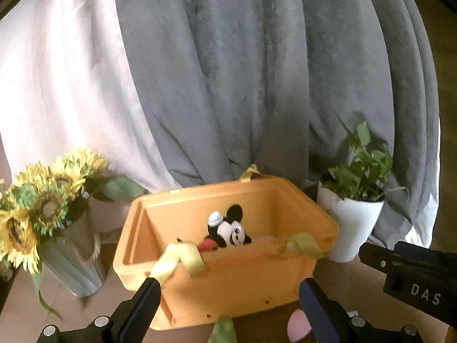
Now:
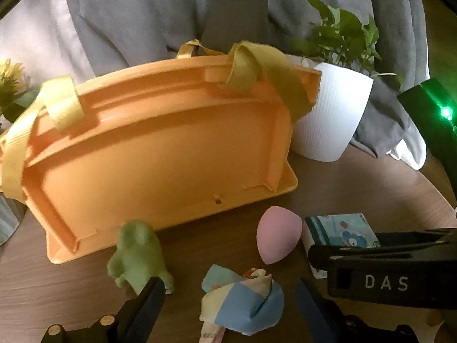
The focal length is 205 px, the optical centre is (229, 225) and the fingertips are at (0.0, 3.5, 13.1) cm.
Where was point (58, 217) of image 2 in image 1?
[166, 305]
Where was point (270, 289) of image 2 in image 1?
out of view
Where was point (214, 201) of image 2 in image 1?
[265, 302]
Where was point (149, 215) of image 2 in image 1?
[224, 309]
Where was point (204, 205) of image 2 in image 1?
[258, 304]
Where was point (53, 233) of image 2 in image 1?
[163, 313]
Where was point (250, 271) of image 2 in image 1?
out of view
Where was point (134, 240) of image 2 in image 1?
[224, 329]
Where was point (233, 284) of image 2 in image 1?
out of view
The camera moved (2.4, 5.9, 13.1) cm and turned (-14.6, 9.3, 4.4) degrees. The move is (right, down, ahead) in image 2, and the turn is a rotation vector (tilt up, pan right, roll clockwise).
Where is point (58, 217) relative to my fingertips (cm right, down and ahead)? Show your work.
Match in image 1: (166, 305)
Lens distortion: too large to triangulate
Estimated depth ~ 13.0 cm
Right of the camera ~ -14.6 cm
Down from the camera ~ -0.7 cm
Offset = (right, down, depth) - fingertips = (-14.6, -0.7, 13.0) - (0.0, 3.5, 13.1) = (-14.6, -4.2, -0.1) cm
Between the fingers? no
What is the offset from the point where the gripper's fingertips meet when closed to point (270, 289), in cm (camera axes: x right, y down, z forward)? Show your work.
Match in image 1: out of view, so can't triangulate
Estimated depth ~ 11.7 cm
Right of the camera ~ 2.4 cm
Down from the camera ~ 3.9 cm
Offset = (right, down, depth) - fingertips = (2.4, 3.9, 11.7) - (0.0, 3.5, 13.1) = (2.4, 0.4, -1.4) cm
Between the fingers? maybe
